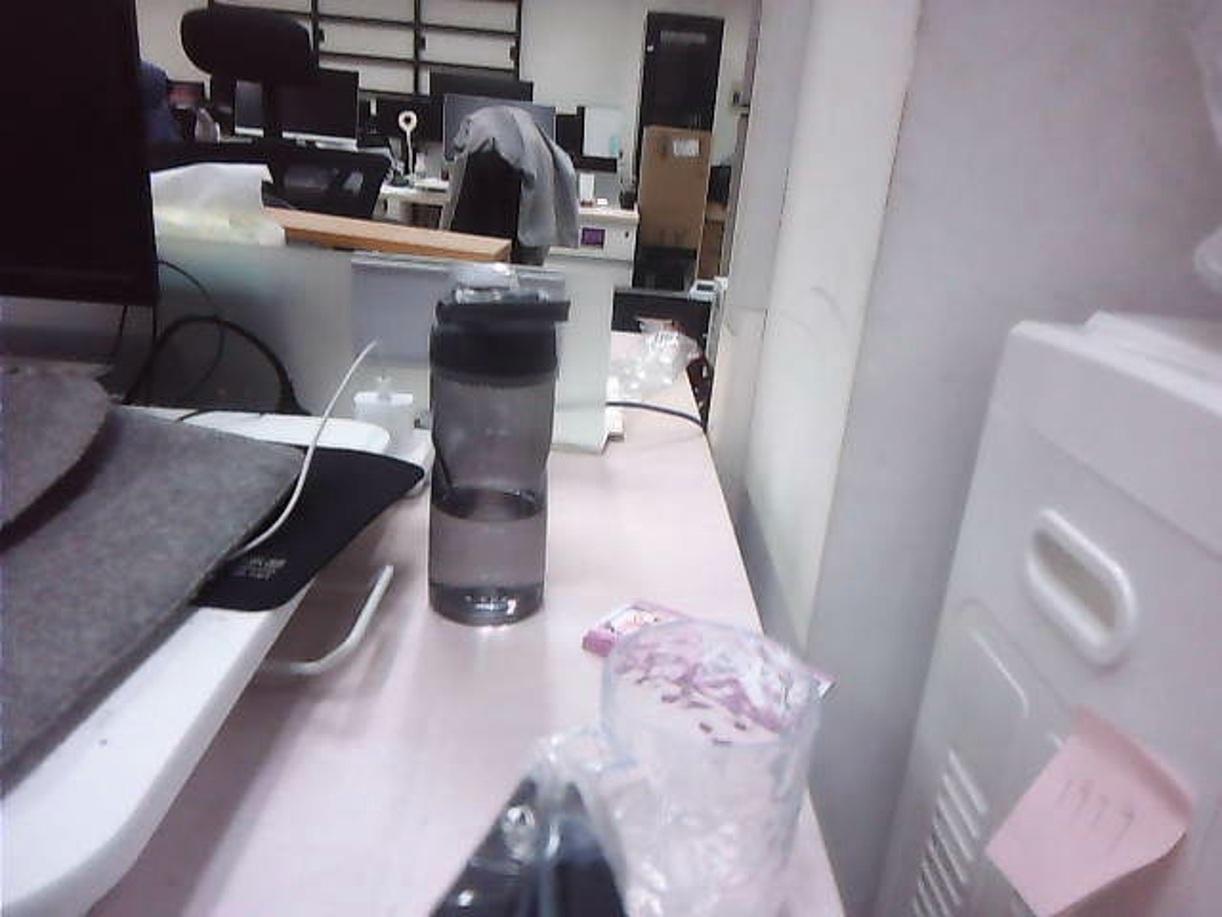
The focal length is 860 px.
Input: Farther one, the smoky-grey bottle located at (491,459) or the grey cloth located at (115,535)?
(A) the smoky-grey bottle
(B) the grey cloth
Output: A
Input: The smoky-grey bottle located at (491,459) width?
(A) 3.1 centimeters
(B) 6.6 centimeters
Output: B
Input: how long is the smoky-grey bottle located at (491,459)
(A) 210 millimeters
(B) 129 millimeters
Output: A
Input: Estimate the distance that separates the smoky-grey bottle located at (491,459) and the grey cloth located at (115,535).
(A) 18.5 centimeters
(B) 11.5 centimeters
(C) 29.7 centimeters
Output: A
